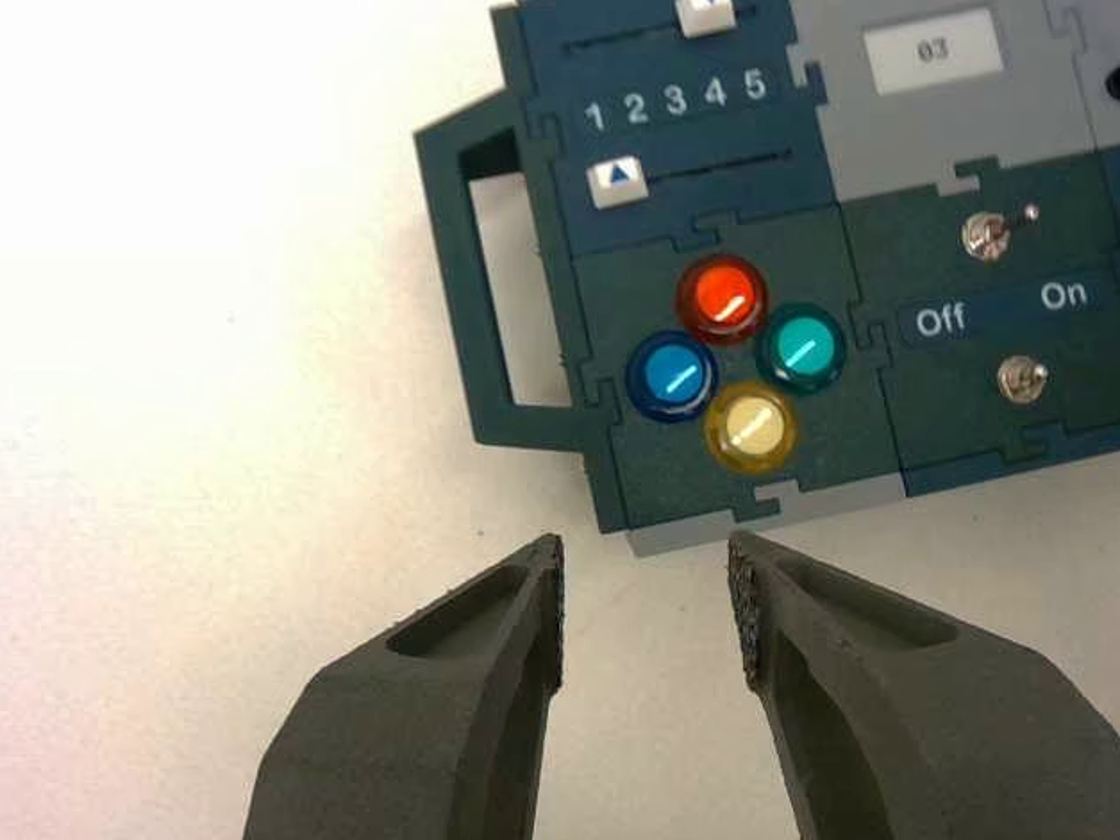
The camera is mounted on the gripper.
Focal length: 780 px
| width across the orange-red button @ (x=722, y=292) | 0.031 meters |
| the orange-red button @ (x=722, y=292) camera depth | 0.274 meters |
